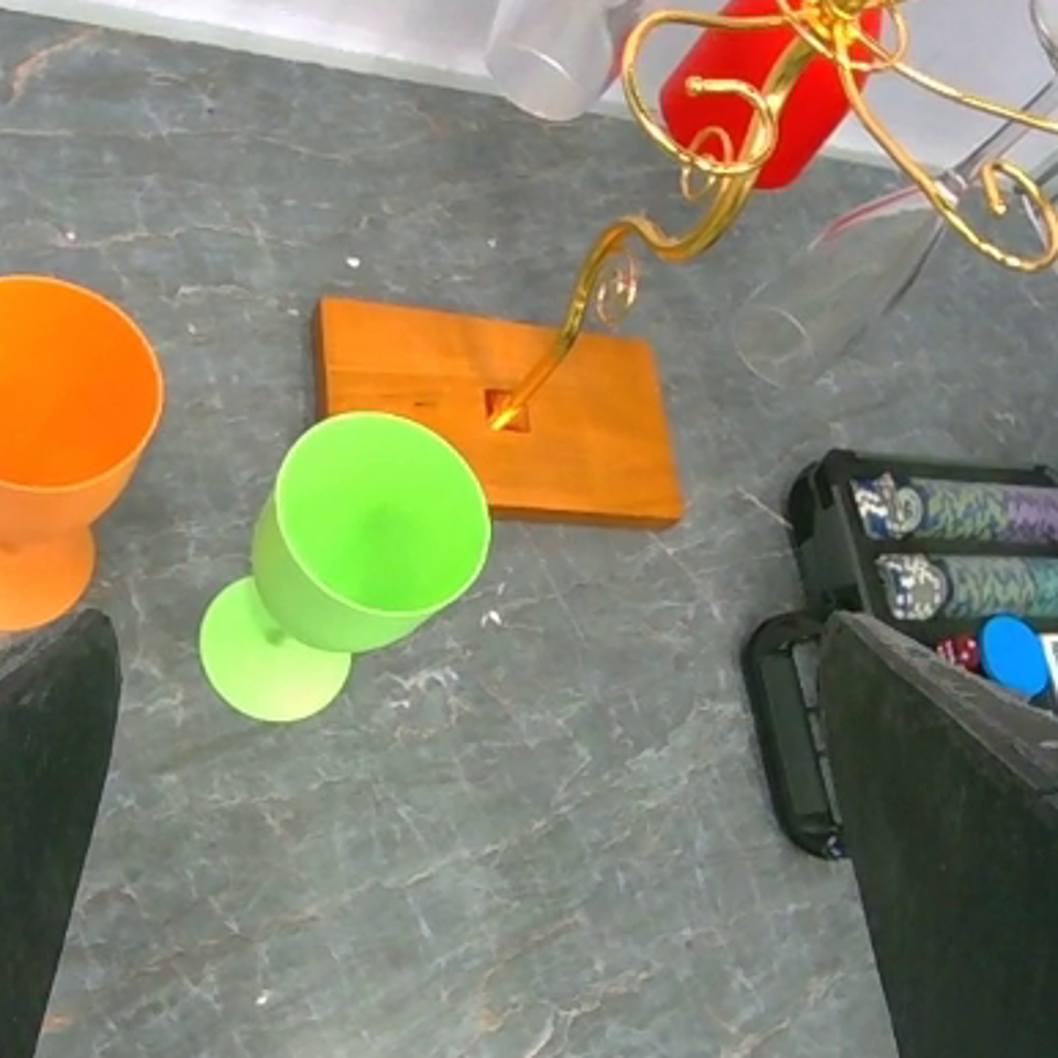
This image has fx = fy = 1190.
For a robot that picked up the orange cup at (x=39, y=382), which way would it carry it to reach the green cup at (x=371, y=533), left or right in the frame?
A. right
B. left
A. right
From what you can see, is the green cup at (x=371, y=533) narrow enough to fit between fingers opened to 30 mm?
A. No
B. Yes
A. No
